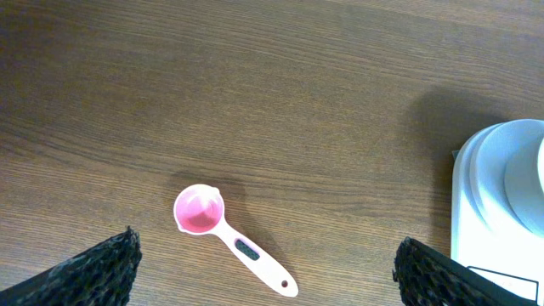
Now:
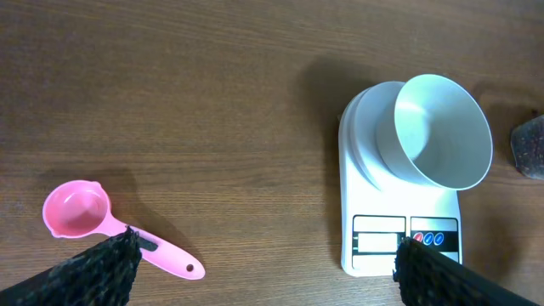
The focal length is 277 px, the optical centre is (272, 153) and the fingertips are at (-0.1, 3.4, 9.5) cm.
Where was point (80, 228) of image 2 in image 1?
[198, 226]
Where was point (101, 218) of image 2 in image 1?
[215, 220]
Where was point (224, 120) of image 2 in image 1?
[331, 144]
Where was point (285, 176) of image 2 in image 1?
[388, 208]
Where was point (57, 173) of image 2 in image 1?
[184, 175]
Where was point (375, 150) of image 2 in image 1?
[501, 193]
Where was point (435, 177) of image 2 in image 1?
out of view
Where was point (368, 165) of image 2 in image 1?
[488, 208]
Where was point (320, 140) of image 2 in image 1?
[430, 176]
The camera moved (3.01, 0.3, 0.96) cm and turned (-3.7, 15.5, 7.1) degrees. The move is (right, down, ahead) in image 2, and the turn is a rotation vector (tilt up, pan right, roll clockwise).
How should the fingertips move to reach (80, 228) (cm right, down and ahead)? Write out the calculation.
Match in image 1: (198, 226)
Lens distortion: small
Without the rotation = (198, 226) rotated by (3.7, -15.5, -7.1) degrees = (121, 229)
Disparity in x = 121 - 80 = 41 px
Pixels from centre = 121 - 272 = -151 px
Depth = (focal length · move right - pixels from centre · move ahead) / disparity = (277 · 3.01 - (-151) · 0.96) / 41 = (833.77 - (-144.96)) / 41 = 978.73 / 41 = 23.9 cm
Right of the camera ≈ -16.8 cm
Down from the camera ≈ 6.6 cm
Offset = (right, down, depth) - fingertips = (-16.8, 6.6, 23.9) - (-0.1, 3.4, 9.5) = (-16.7, 3.2, 14.4) cm
Between the fingers? no
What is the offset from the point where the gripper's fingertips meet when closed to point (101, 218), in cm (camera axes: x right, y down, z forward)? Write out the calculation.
Match in image 1: (215, 220)
Lens distortion: small
Without the rotation = (215, 220) rotated by (3.7, -15.5, -7.1) degrees = (141, 219)
Disparity in x = 141 - 101 = 40 px
Pixels from centre = 141 - 272 = -131 px
Depth = (focal length · move right - pixels from centre · move ahead) / disparity = (277 · 3.01 - (-131) · 0.96) / 40 = (833.77 - (-125.76)) / 40 = 959.53 / 40 = 24.0 cm
Right of the camera ≈ -15.0 cm
Down from the camera ≈ 5.7 cm
Offset = (right, down, depth) - fingertips = (-15.0, 5.7, 24.0) - (-0.1, 3.4, 9.5) = (-14.9, 2.3, 14.5) cm
Between the fingers? no
